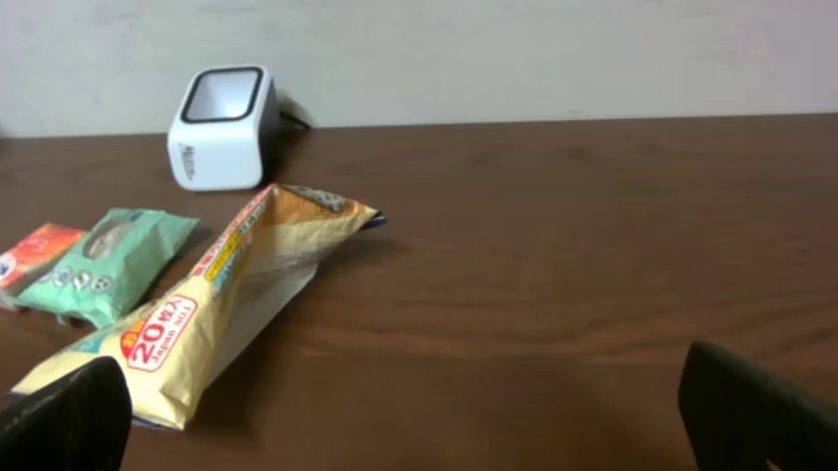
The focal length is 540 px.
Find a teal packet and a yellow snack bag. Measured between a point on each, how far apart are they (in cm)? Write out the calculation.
Teal packet: at (95, 281), depth ≈ 35.9 cm
Yellow snack bag: at (182, 338), depth ≈ 24.8 cm
Offset across the image ≈ 10.2 cm
Depth offset = 35.9 - 24.8 = 11.1 cm
Distance = √(offset across the image² + depth offset²) = √(10.2² + 11.1²) = 15.1 cm
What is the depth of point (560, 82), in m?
0.581
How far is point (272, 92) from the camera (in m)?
0.554
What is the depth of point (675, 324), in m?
0.323
